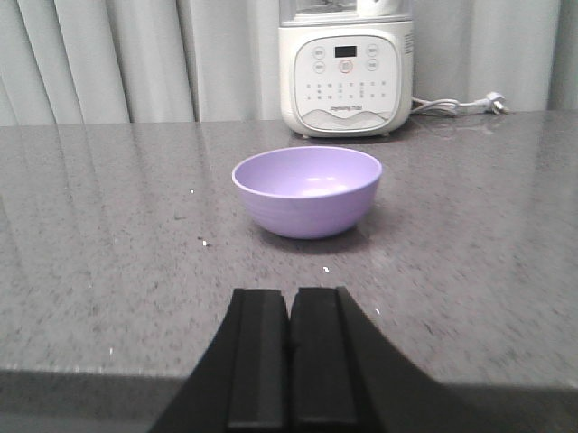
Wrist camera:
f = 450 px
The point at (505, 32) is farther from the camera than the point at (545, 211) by 13.2 in.
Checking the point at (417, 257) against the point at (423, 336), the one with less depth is the point at (423, 336).
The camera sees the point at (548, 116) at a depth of 29.1 in.
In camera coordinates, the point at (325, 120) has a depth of 25.5 in.
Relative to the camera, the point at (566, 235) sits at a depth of 14.9 in.
